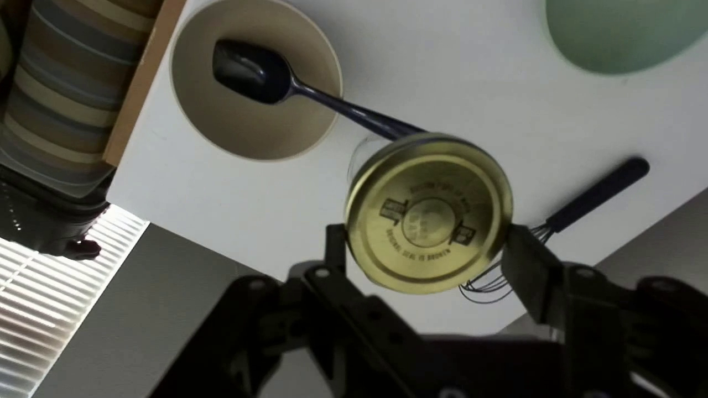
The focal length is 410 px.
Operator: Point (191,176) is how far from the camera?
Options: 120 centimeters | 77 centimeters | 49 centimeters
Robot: 49 centimeters
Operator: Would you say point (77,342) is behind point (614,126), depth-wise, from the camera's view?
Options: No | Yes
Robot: Yes
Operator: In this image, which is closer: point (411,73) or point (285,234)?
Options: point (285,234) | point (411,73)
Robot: point (411,73)
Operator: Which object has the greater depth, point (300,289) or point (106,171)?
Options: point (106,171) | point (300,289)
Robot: point (106,171)
